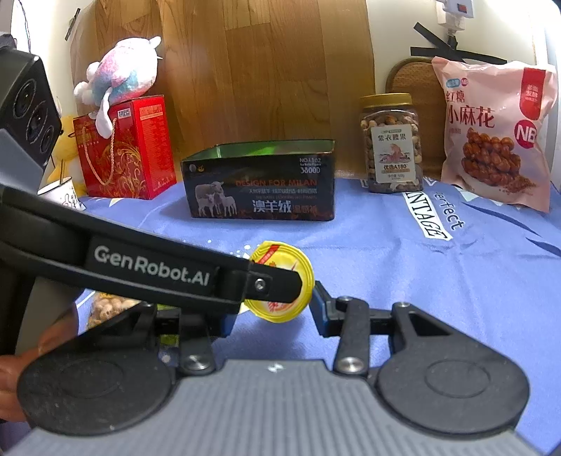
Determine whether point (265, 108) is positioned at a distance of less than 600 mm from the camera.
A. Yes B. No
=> A
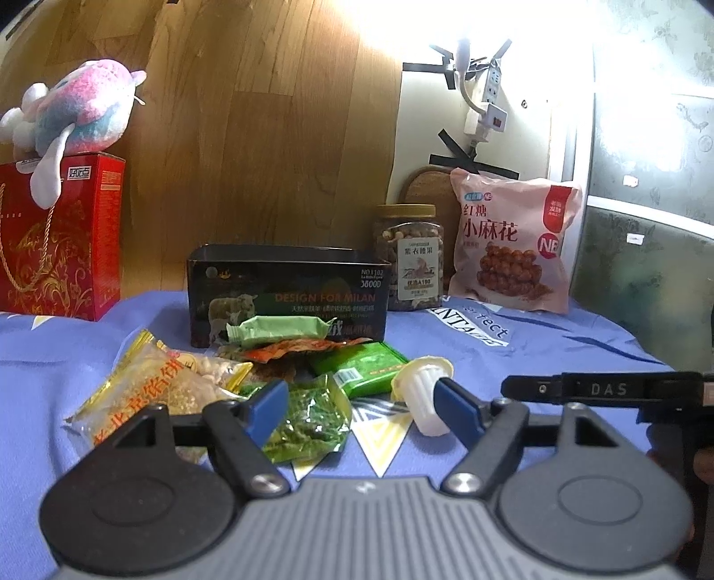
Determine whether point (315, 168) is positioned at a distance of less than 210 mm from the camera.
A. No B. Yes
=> A
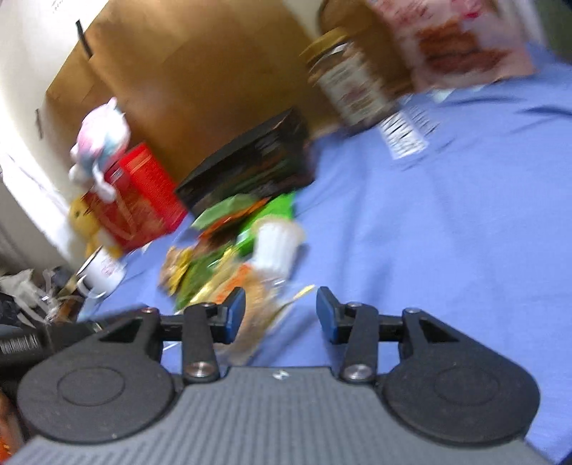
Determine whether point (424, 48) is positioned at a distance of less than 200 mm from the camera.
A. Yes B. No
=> B
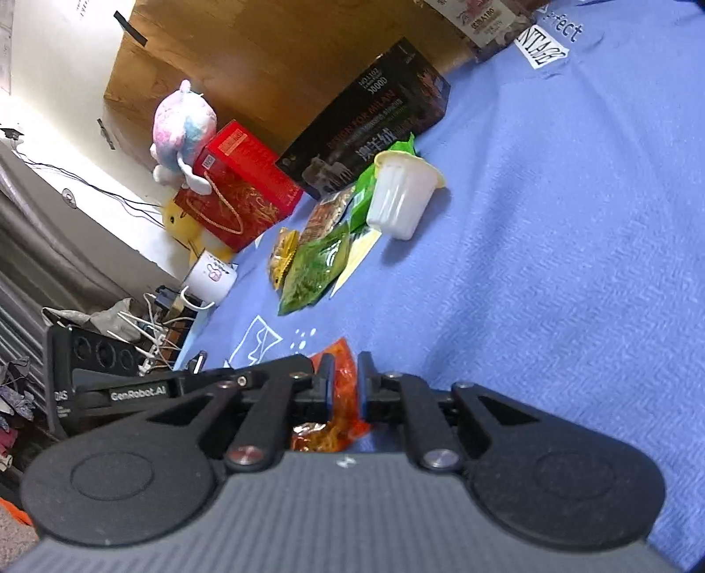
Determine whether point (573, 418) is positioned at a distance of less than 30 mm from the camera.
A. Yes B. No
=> B
